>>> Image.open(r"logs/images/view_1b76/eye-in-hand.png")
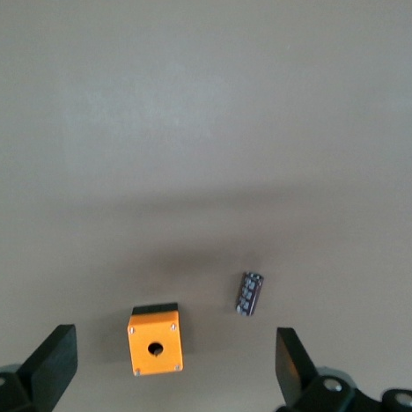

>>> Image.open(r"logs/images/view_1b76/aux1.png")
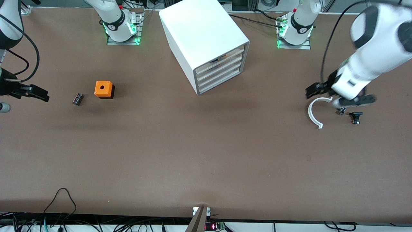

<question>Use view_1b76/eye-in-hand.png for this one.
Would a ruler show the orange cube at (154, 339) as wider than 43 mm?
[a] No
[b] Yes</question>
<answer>b</answer>
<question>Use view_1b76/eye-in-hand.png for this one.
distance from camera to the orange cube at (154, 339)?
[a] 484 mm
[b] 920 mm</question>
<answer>a</answer>
